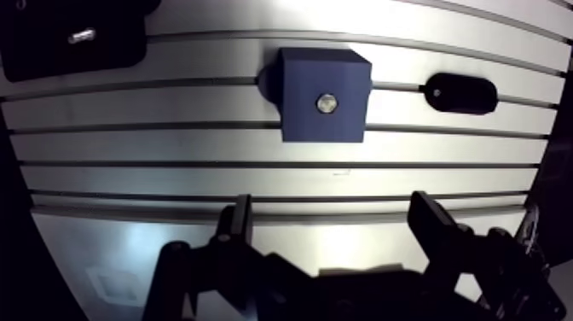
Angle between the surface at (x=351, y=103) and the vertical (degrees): 89
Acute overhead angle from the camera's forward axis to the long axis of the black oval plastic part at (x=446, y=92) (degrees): 87
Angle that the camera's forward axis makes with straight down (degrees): 29
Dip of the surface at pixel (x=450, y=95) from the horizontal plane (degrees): 17
